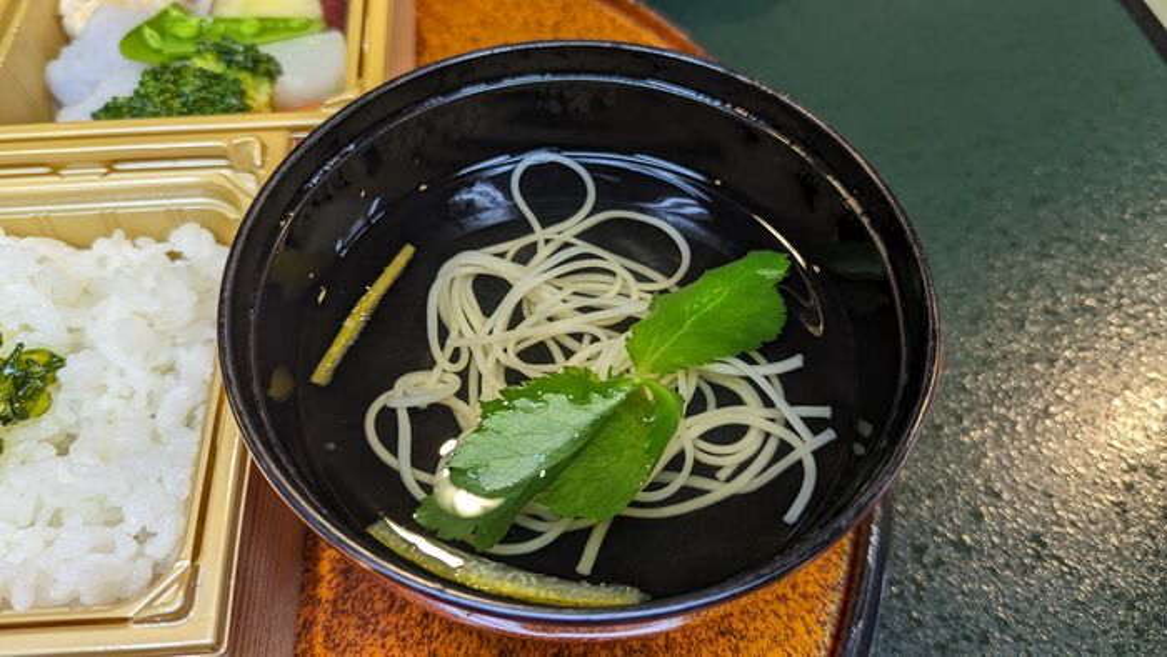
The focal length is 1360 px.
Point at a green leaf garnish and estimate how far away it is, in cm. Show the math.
Pixel: (601, 416)
Edges: (437, 536), (787, 269)
Span in the image = √((787 − 437)² + (536 − 269)²) = 440 px
Physical span ≈ 7.1 cm
Distance = focal length × physical span ÷ span in the image = 1360 × 7.1 ÷ 440 = 21.9 cm
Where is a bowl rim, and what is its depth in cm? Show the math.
Pixel: (549, 611)
Edges: (224, 361), (934, 396)
Span in the image = √((934 − 224)² + (396 − 361)²) = 711 px
Physical span ≈ 10.1 cm
Distance = focal length × physical span ÷ span in the image = 1360 × 10.1 ÷ 711 = 19.3 cm
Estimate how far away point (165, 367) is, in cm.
26.5
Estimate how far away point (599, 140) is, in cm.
26.5
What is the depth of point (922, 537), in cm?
25.9
